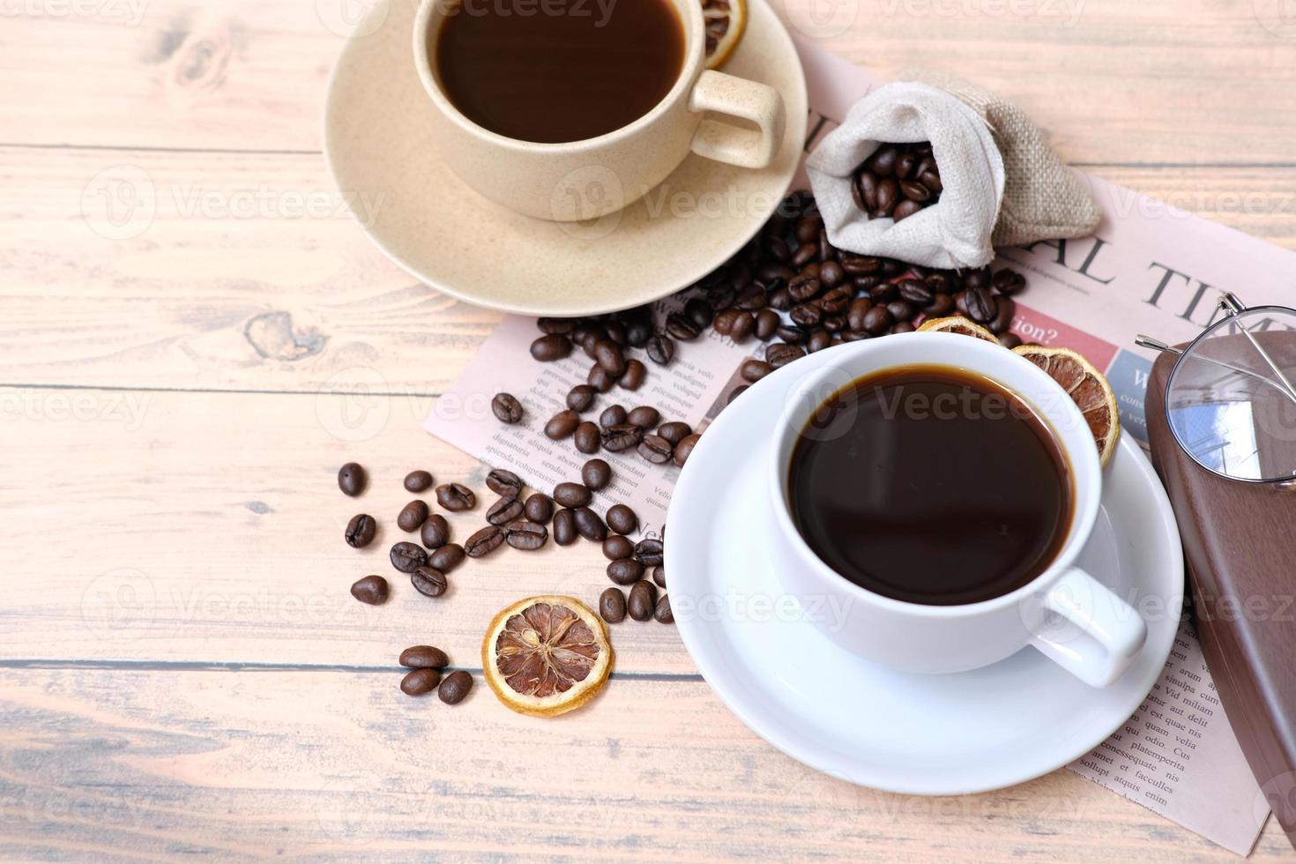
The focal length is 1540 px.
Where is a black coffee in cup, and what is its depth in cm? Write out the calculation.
Pixel: (931, 487)
Edge pixels: (791, 458), (1070, 513)
Apparent span = √((1070 - 791)² + (513 - 458)²) = 284 px
True span ≈ 7.8 cm
Depth = focal length × true span / apparent span = 1540 × 7.8 / 284 = 42.3 cm
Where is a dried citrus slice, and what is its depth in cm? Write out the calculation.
Pixel: (546, 656)
Edge pixels: (482, 666), (611, 644)
Apparent span = √((611 - 482)² + (666 - 644)²) = 131 px
True span ≈ 4.1 cm
Depth = focal length × true span / apparent span = 1540 × 4.1 / 131 = 48.2 cm
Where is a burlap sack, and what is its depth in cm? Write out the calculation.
Pixel: (970, 168)
Edge pixels: (811, 156), (1091, 200)
Apparent span = √((1091 - 811)² + (200 - 156)²) = 283 px
True span ≈ 9.5 cm
Depth = focal length × true span / apparent span = 1540 × 9.5 / 283 = 51.7 cm
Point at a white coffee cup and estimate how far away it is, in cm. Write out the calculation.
Pixel: (985, 623)
Edge pixels: (811, 375), (1099, 685)
Apparent span = √((1099 - 811)² + (685 - 375)²) = 423 px
True span ≈ 11.0 cm
Depth = focal length × true span / apparent span = 1540 × 11.0 / 423 = 40.0 cm
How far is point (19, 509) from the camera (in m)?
0.527
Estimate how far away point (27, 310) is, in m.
0.558
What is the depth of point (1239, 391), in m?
0.478
